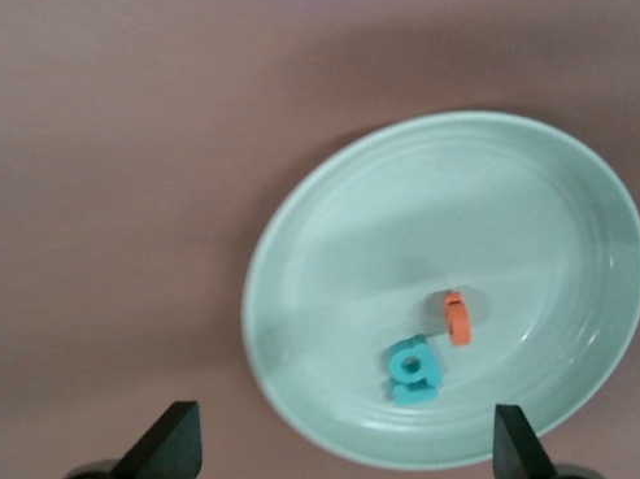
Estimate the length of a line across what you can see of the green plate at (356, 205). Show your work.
Physical span ≈ 19.4 cm
Opposite edges: (254, 371), (635, 208)
Apparent span = √((635 - 254)² + (371 - 208)²) = 414 px
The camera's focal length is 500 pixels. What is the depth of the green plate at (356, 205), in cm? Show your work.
Distance = focal length × physical span / apparent span = 500 × 19.4 / 414 = 23.4 cm
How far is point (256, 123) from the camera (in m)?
0.222
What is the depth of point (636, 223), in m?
0.235
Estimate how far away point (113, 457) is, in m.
0.285
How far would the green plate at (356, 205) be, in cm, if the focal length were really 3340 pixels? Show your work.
Distance = focal length × physical span / apparent span = 3340 × 19.4 / 414 = 156.5 cm
